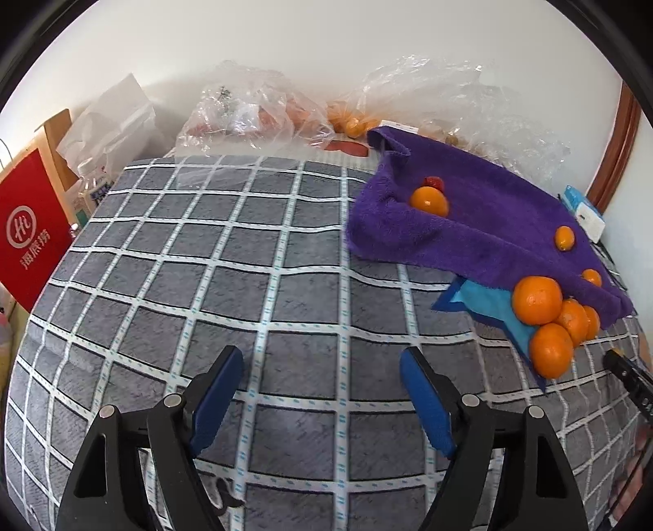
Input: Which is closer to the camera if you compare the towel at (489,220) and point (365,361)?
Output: point (365,361)
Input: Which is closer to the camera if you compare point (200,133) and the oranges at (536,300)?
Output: the oranges at (536,300)
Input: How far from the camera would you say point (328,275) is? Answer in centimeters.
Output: about 14.9 cm
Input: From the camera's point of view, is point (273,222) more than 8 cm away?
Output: yes
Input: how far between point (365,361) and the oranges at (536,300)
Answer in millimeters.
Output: about 134 mm
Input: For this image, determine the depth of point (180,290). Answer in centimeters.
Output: about 13.6 cm
